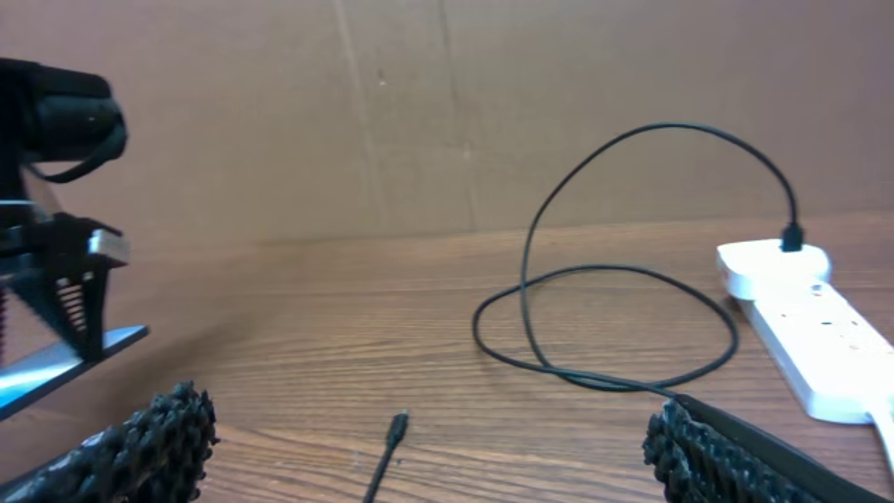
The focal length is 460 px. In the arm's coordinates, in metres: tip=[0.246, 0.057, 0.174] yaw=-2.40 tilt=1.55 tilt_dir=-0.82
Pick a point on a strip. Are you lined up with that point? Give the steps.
Strip: pixel (809, 329)
Spot straight below the gripper: below the image
Offset right in the image ≈ 0.235 m
Offset up in the image ≈ 0.196 m
Image right, in the arm's axes = (cos(yaw), sin(yaw)) = (cos(-2.40), sin(-2.40)) = (-0.737, -0.675)
Image up, in the arm's axes = (-sin(yaw), cos(yaw)) = (0.675, -0.737)
Move = offset right × image right + offset up × image up = 0.235 × (-0.737, -0.675) + 0.196 × (0.675, -0.737) = (-0.041, -0.303) m
Target = tip + move = (0.246, 0.057) + (-0.041, -0.303) = (0.205, -0.246) m
Distance to move = √((-0.041)² + (-0.303)²) = 0.306 m
Lined up (within 0.02 m)? 0.306 ≥ 0.02, so no
